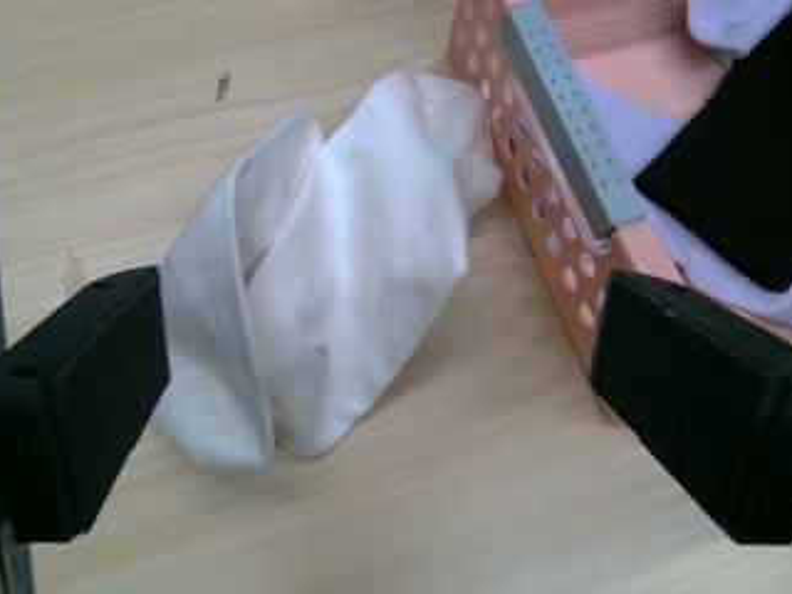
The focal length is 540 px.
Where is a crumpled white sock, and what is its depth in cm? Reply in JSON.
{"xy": [337, 285], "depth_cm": 19.2}
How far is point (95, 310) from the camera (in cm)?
8.2
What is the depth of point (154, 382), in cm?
9.4
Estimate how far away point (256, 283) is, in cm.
18.6
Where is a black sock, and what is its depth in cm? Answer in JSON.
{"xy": [773, 174], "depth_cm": 22.9}
